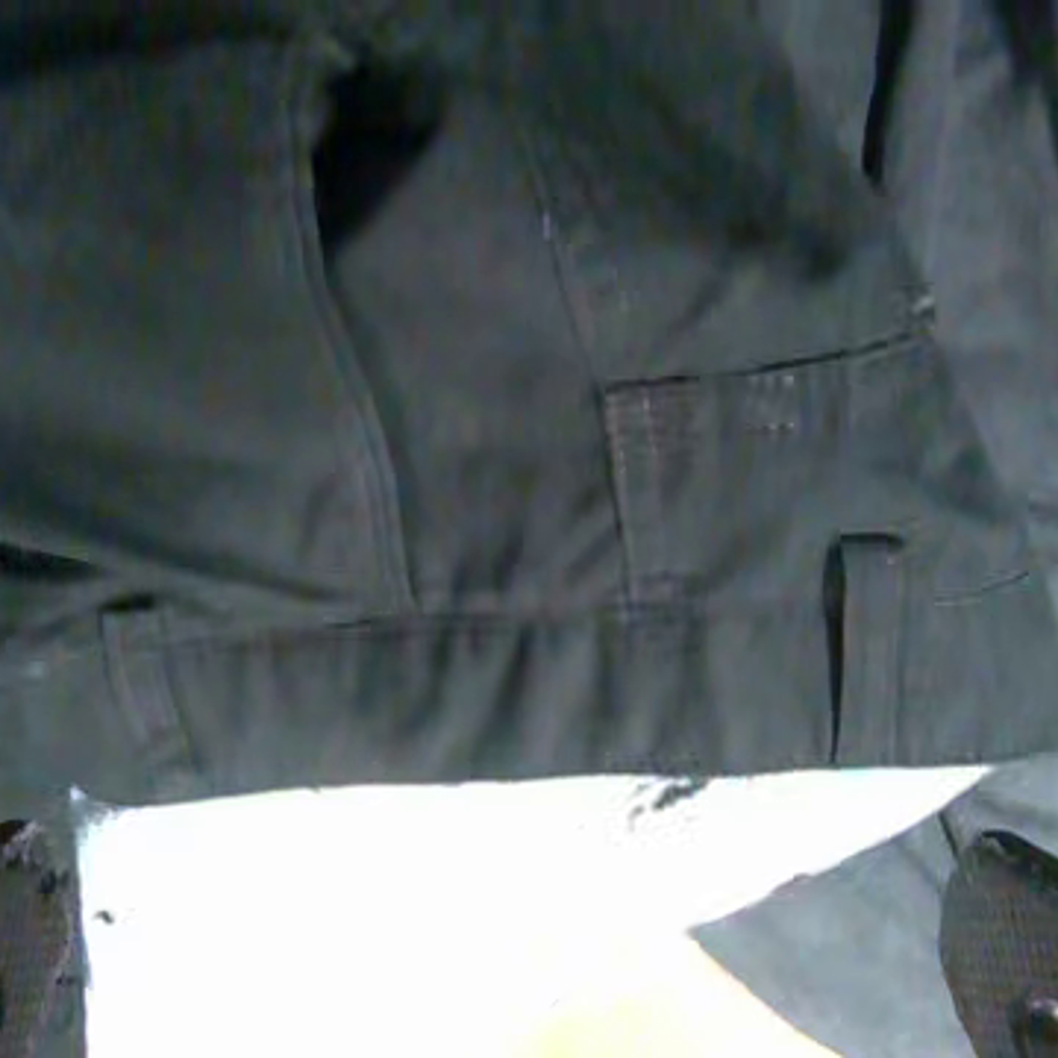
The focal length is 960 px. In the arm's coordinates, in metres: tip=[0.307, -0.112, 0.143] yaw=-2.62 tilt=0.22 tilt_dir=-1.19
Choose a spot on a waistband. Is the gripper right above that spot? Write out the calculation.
Waistband: at (542, 636)
Where the gripper would land: (487, 551)
Error right in the image ≈ 0.014 m
Error up in the image ≈ -0.020 m
Image right, in the arm's axes = (cos(yaw), sin(yaw)) = (cos(-2.62), sin(-2.62)) = (-0.867, -0.498)
Image up, in the arm's axes = (-sin(yaw), cos(yaw)) = (0.498, -0.867)
Move = error right × image right + error up × image up = 0.014 × (-0.867, -0.498) + (-0.020) × (0.498, -0.867) = (-0.022, 0.010) m
Goal = tip + move = (0.307, -0.112) + (-0.022, 0.010) = (0.285, -0.102) m
Length of the move = √((-0.022)² + 0.010²) = 0.024 m
Lined up (within 0.02 m)? 0.024 ≥ 0.02, so no
